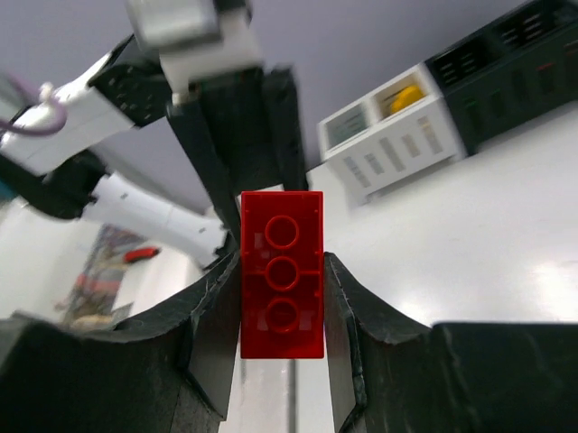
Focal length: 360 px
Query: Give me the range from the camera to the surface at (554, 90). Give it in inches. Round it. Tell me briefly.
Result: Estimated at 19 inches.
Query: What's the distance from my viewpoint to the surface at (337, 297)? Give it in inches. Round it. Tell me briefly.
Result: About 4 inches.
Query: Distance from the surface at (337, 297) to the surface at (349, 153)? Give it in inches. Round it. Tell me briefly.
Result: It's about 19 inches.
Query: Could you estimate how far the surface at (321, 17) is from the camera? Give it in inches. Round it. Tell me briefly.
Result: Maybe 23 inches.
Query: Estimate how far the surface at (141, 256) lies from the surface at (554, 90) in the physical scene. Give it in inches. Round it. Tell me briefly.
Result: approx 40 inches
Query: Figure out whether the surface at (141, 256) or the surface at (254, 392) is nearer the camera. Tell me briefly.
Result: It's the surface at (254, 392).
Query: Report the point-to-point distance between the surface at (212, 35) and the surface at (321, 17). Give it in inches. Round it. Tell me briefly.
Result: roughly 19 inches
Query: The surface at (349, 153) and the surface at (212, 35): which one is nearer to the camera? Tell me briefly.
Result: The surface at (212, 35).
